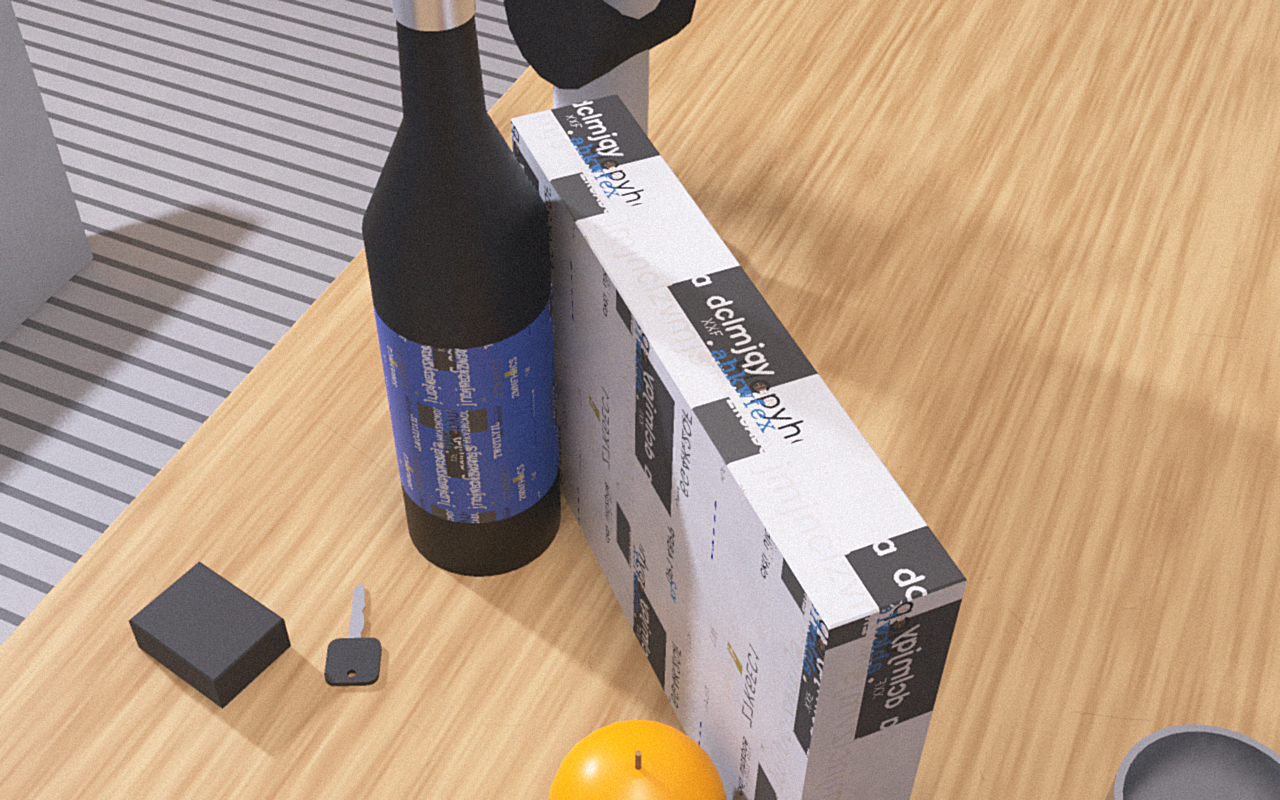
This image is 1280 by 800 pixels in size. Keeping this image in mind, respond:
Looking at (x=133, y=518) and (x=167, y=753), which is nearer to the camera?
(x=167, y=753)

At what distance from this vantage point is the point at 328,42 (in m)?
2.586

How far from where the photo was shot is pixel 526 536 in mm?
718

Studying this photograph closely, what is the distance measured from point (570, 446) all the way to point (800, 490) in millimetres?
230

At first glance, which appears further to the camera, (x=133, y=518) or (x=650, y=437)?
(x=133, y=518)

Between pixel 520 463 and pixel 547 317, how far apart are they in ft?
0.243

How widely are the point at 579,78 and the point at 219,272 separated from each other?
4.961 ft

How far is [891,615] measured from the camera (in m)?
0.478

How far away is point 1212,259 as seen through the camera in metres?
0.897

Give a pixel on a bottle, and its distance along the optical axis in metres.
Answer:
(463, 310), 0.606 metres

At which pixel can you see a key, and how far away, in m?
(354, 651), 0.693 m

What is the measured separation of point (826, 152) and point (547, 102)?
0.614 ft

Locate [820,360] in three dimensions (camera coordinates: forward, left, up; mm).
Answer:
(834, -99, 22)

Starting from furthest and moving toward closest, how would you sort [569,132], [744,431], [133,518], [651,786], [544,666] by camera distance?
[133,518]
[544,666]
[569,132]
[651,786]
[744,431]

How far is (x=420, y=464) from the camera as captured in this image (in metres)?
0.681

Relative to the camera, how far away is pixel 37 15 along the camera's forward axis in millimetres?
2638

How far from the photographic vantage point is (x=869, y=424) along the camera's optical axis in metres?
0.801

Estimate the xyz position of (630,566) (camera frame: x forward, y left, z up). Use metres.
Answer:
(0.677, 0.004, -0.074)

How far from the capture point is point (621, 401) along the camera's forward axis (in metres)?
0.616
